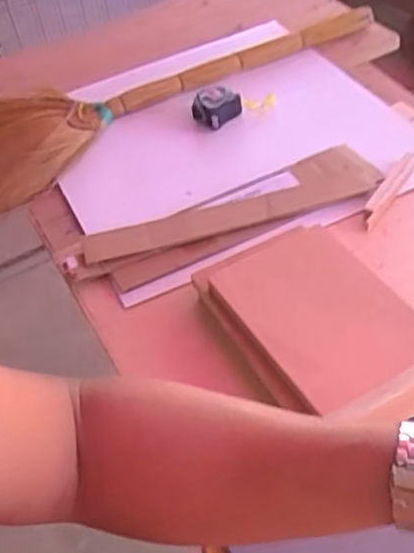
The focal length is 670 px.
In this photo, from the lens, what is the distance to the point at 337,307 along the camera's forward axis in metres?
0.675

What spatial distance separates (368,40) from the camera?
110.7cm

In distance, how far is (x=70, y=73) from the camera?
121.8 centimetres

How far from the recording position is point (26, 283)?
1794 mm

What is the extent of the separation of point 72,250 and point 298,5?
25.52 inches

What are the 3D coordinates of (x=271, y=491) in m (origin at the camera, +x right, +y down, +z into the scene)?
(0.033, 0.111, 0.335)

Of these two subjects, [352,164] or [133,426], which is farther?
[352,164]

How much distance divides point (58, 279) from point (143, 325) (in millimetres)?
1040

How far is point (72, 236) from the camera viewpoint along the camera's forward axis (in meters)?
0.858

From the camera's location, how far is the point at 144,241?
32.05 inches

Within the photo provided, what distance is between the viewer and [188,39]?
3.996ft

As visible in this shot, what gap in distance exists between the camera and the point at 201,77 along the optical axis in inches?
42.32

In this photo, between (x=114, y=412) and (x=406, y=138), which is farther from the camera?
(x=406, y=138)

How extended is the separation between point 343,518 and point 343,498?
0.061ft

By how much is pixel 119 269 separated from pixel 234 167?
0.766 ft

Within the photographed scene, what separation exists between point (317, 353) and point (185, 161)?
408mm

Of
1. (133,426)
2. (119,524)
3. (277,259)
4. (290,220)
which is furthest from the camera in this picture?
(290,220)

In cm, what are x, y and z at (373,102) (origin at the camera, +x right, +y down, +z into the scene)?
(23.9, -24.5, 97.7)

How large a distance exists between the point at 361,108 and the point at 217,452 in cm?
74.4

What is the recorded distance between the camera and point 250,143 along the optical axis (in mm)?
964

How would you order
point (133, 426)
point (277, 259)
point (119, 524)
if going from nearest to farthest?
point (133, 426) < point (119, 524) < point (277, 259)

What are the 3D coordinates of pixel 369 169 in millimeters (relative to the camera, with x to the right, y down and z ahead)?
(213, -137, 883)
